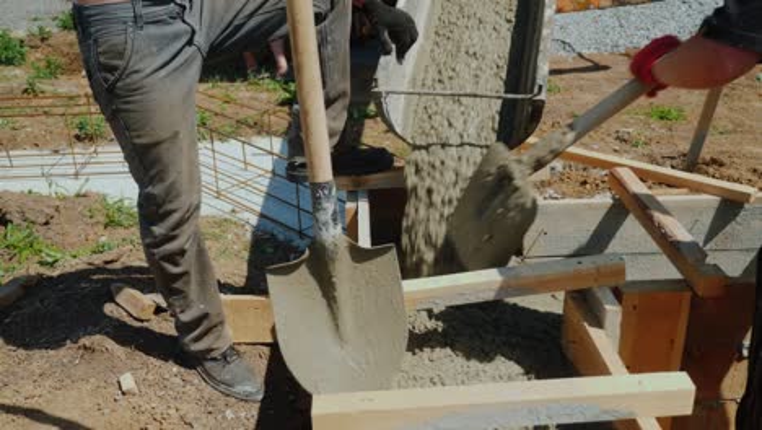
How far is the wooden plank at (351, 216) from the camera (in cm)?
319.1
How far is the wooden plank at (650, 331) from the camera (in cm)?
260.4
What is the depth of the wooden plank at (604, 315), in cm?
233.6
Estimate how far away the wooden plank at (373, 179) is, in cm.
332.4
